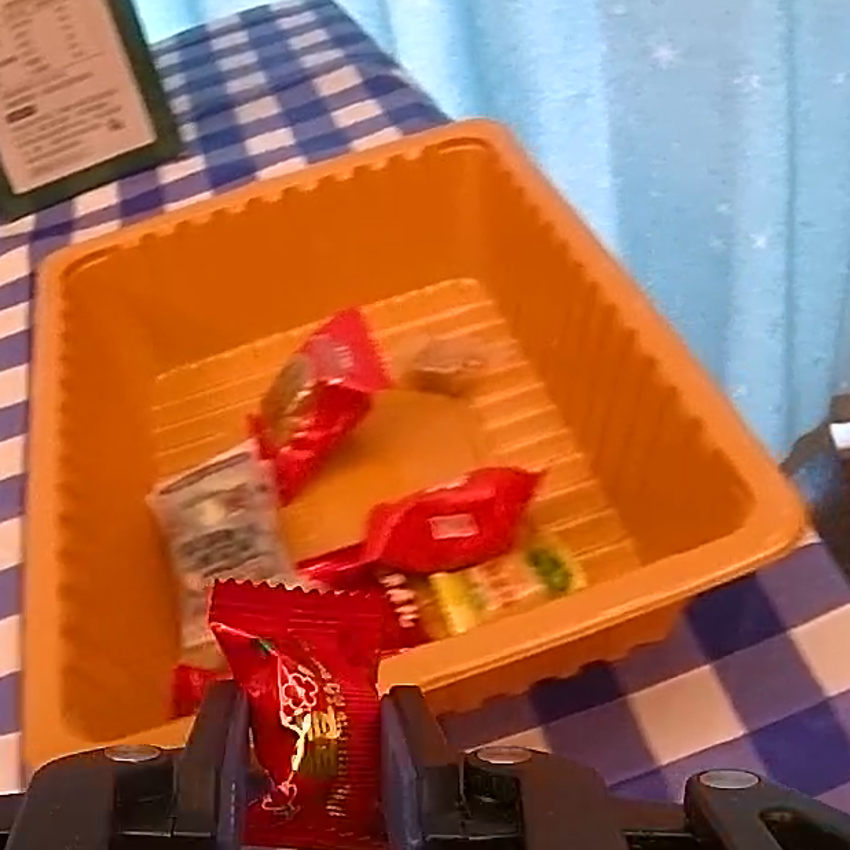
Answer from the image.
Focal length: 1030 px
The span of the red candy packet at pixel (440, 527) from edge to edge is 0.028 meters.
The longest visible dimension of the red candy packet at pixel (440, 527) is 0.056 meters.
For the red candy wrapper at pixel (303, 656) versus the orange tray, closer to the camera is the red candy wrapper.
The depth of the red candy packet at pixel (440, 527) is 0.332 meters.
